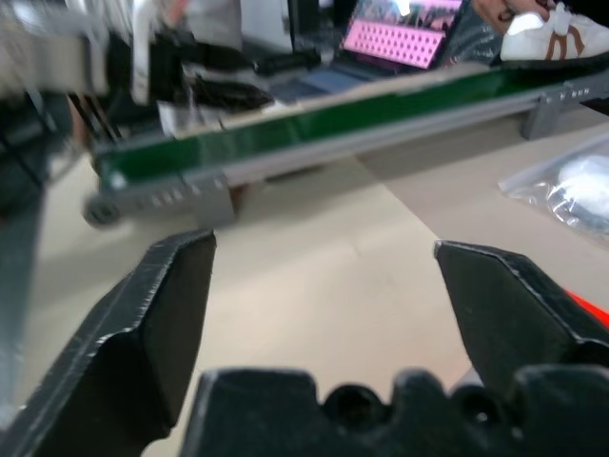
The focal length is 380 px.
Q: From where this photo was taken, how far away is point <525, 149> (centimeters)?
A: The camera is 48.3cm from point <525, 149>.
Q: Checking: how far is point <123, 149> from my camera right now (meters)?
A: The camera is 0.378m from point <123, 149>.
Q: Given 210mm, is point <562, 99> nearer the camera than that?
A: no
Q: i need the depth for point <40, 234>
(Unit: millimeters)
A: That's 427mm.
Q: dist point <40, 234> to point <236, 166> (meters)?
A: Approximately 0.255m.
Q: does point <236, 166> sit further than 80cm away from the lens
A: no
